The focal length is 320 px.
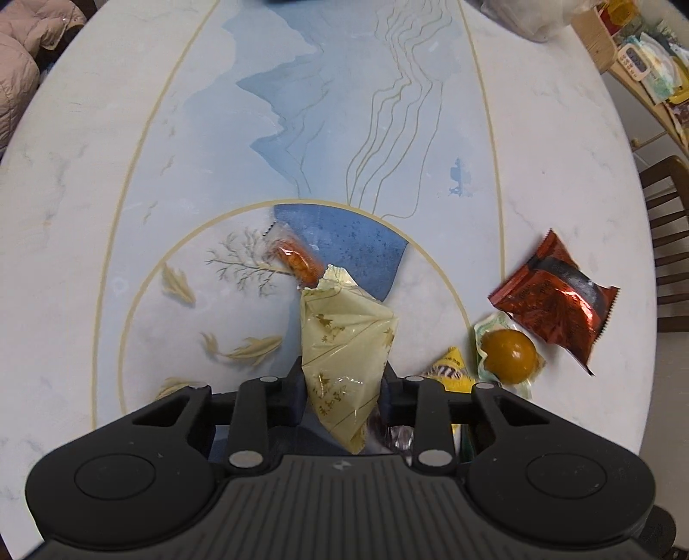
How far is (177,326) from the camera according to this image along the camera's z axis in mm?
185

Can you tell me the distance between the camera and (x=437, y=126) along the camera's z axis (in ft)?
0.794

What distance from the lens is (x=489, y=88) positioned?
0.265 meters

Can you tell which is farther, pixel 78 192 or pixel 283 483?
pixel 78 192

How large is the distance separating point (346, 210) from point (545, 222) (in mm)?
188

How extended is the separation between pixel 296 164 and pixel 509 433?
0.674 feet

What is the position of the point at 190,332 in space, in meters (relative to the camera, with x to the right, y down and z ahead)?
(-0.094, 0.029, 0.186)

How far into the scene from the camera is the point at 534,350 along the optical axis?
0.198 meters

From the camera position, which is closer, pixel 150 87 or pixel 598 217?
pixel 150 87

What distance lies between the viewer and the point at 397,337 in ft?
0.688

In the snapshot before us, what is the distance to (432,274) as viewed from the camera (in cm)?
22.1

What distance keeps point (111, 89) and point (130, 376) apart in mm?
246

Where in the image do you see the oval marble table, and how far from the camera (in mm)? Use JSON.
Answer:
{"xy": [128, 129], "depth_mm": 193}

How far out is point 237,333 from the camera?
191 mm

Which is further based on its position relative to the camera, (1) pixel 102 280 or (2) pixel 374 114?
(2) pixel 374 114

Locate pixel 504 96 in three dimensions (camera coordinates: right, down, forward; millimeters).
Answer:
(174, -203, 268)

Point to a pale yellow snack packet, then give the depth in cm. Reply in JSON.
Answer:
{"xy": [344, 340], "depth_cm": 13.9}

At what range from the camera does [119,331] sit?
0.176 meters

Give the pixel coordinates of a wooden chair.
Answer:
(667,241)

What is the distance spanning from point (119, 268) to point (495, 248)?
0.911 feet
